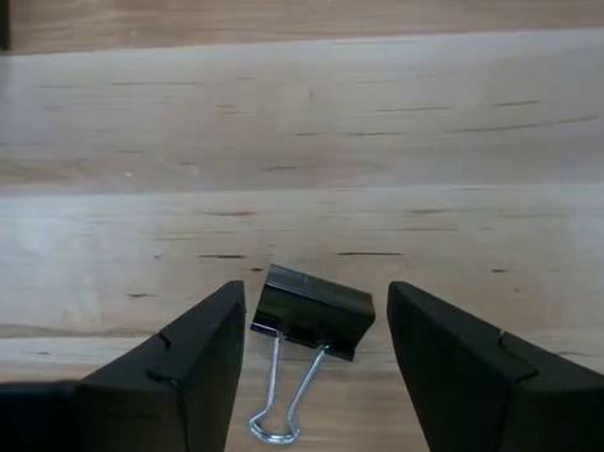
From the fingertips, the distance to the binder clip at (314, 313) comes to 15 mm.
